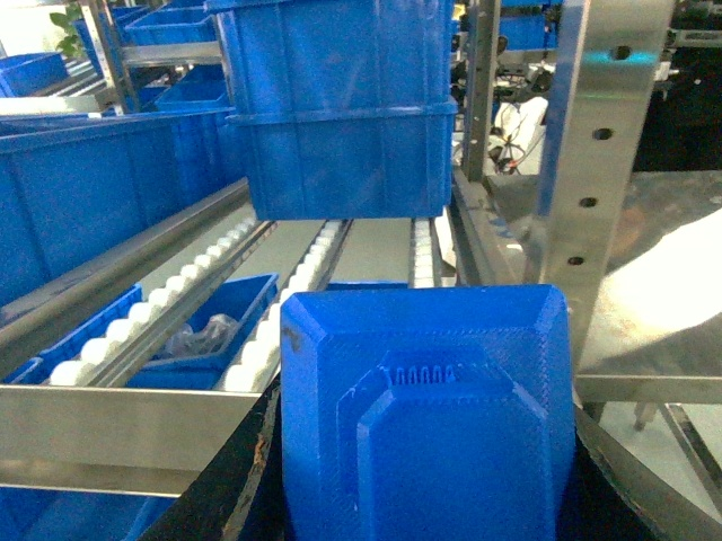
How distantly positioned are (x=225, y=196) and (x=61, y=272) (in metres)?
0.372

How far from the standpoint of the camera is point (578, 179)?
0.333 metres

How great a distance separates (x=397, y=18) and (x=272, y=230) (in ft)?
1.308

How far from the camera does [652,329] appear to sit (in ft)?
1.782

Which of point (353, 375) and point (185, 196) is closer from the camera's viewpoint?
point (353, 375)

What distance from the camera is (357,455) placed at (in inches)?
2.50

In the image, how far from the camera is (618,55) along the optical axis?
286mm

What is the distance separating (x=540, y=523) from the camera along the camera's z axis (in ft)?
0.220

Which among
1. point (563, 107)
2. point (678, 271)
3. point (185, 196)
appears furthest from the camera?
point (185, 196)

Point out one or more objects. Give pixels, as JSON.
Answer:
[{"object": "blue bin", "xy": [216, 327]}]

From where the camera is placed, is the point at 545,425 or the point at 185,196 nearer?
the point at 545,425

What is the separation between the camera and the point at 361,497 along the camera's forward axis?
6.4 cm

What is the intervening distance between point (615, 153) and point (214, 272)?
1.650 feet

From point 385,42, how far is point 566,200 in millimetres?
424

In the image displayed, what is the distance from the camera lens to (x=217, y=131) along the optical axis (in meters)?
0.930

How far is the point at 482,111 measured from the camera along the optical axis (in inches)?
37.16

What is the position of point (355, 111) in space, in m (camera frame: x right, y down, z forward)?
(-0.021, -0.254, 0.683)

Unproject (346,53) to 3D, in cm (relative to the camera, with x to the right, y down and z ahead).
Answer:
(-3.3, -32.7, 65.4)
